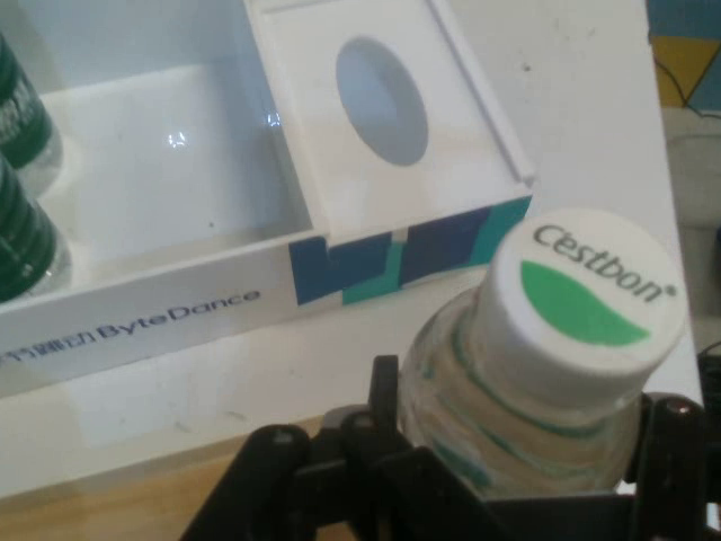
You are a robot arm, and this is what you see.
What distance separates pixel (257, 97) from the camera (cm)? It's about 43.7 cm away.
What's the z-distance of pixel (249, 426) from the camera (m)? About 0.337 m from the camera.
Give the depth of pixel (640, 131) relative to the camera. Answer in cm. 44.2 cm.
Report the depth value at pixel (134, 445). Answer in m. About 0.330 m.
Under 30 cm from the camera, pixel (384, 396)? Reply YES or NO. YES
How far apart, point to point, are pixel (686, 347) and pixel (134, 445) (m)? 0.291 m
